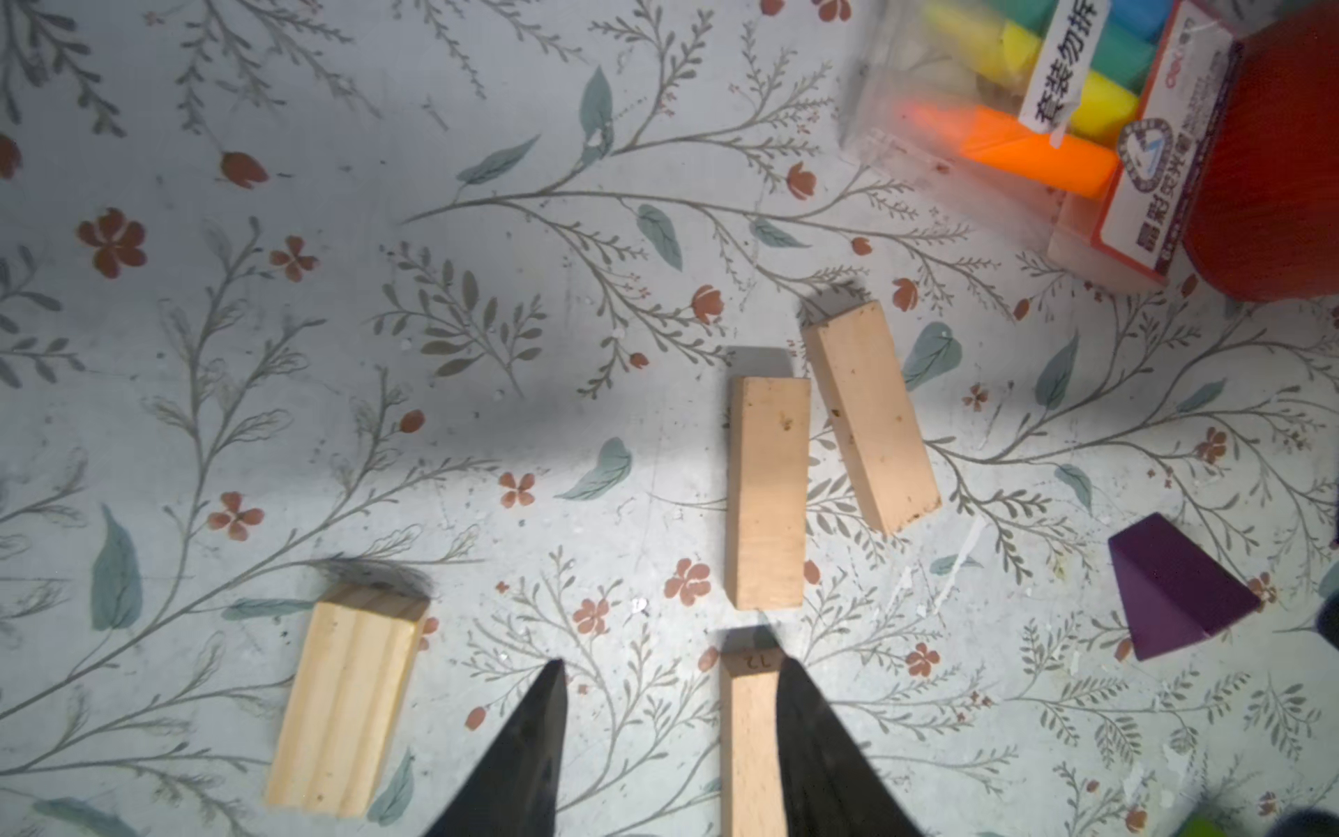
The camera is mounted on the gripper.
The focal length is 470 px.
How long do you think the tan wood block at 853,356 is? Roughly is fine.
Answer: 7 cm.
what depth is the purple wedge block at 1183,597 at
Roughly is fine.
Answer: 19 cm.
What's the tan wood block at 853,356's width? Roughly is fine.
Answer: 3 cm.
